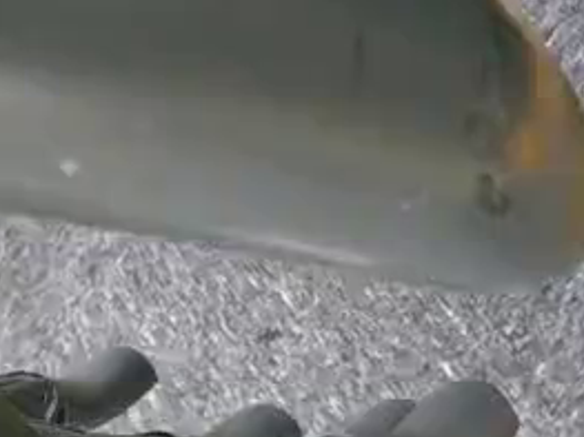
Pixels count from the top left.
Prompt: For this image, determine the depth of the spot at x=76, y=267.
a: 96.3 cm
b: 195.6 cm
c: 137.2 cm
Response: a

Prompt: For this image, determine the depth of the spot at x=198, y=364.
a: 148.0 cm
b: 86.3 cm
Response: b

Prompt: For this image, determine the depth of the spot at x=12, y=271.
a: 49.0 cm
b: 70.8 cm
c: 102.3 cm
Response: c

